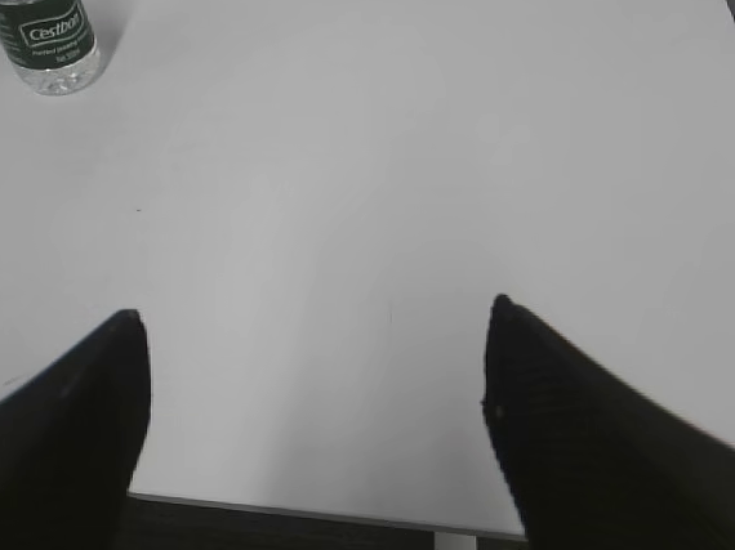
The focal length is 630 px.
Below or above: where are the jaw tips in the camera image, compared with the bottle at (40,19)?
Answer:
Below
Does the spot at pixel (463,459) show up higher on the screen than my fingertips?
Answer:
No
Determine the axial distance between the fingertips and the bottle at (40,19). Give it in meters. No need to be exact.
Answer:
0.32 m
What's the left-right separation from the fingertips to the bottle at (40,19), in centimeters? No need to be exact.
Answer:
Left by 17 cm
